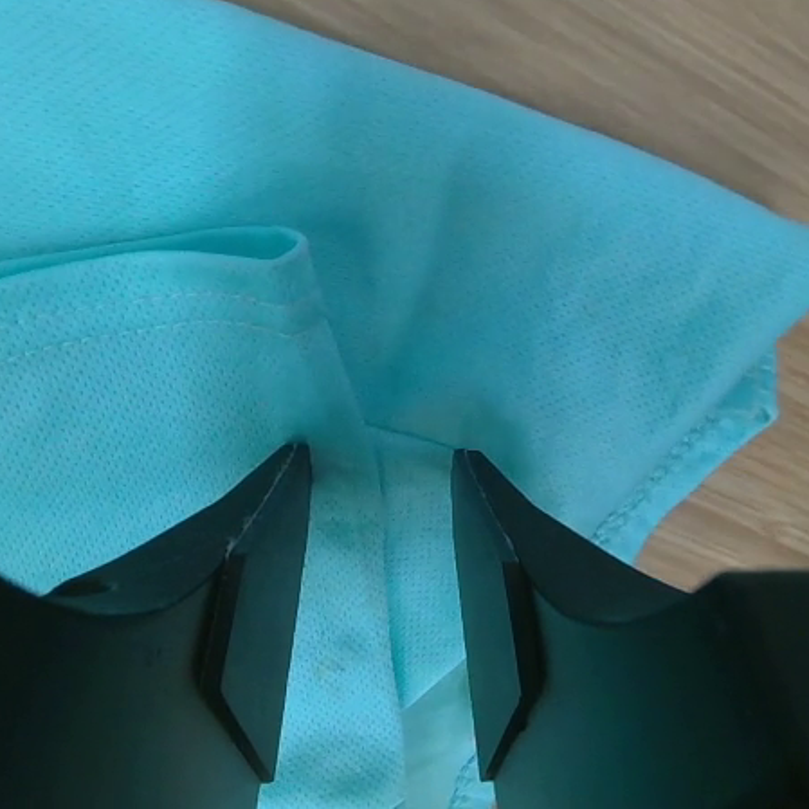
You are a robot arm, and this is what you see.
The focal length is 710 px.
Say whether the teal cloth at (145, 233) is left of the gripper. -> Yes.
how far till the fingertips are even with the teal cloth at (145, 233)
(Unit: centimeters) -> 2.7 centimeters.
